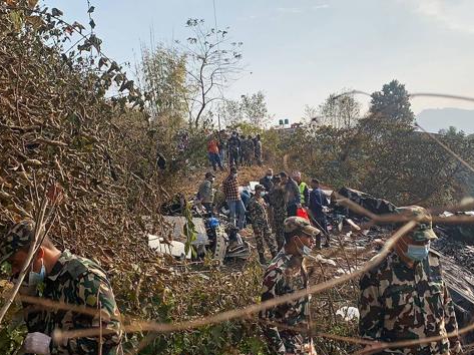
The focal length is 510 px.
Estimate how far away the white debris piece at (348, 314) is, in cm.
464.6
